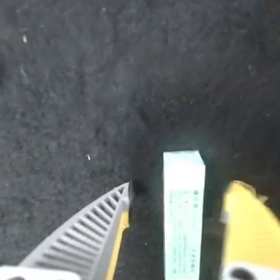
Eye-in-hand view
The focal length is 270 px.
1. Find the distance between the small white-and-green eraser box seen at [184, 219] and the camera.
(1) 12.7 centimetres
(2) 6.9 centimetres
1
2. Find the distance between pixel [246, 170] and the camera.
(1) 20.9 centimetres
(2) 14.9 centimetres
2
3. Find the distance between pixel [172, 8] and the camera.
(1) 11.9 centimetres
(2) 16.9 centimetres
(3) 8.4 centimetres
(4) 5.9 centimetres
1
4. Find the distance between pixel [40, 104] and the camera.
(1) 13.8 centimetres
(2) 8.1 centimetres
1
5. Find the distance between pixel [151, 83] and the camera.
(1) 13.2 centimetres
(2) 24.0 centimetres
1
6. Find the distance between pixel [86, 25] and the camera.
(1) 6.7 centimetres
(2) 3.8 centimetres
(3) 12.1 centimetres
3
